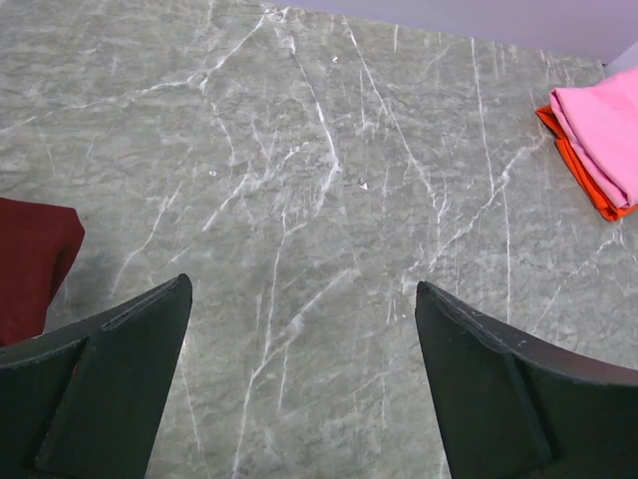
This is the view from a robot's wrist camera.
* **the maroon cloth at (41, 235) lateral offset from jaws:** Left by 16.6 cm.
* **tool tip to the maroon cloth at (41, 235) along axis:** 7.2 cm.
